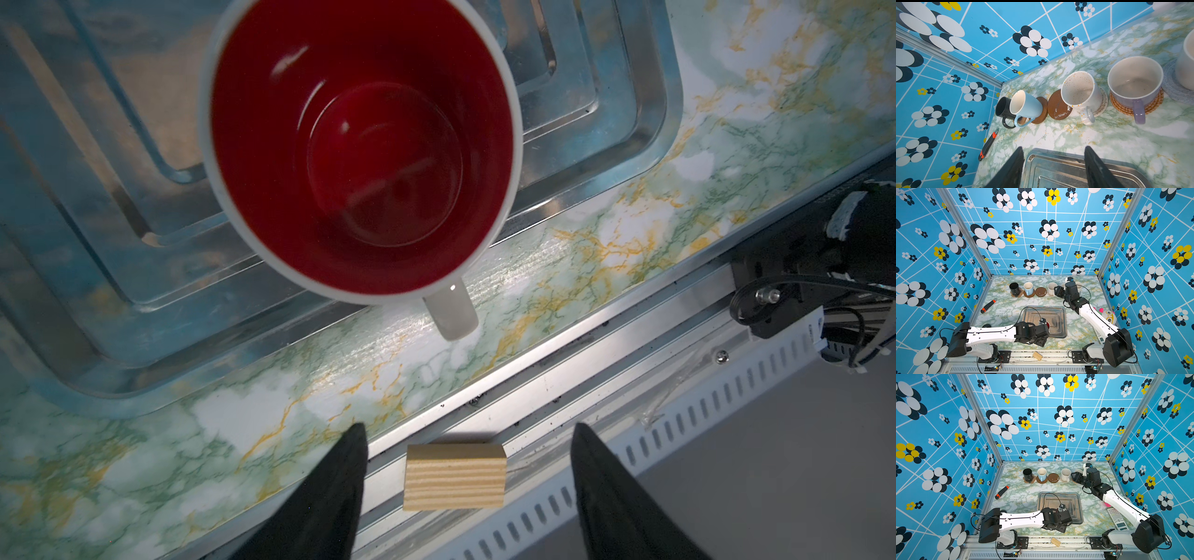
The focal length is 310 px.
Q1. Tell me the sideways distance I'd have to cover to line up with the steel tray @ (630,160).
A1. 4 in to the right.

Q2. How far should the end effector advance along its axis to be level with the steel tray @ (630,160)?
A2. 5 in.

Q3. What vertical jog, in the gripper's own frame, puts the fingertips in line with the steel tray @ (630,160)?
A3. 2 in up.

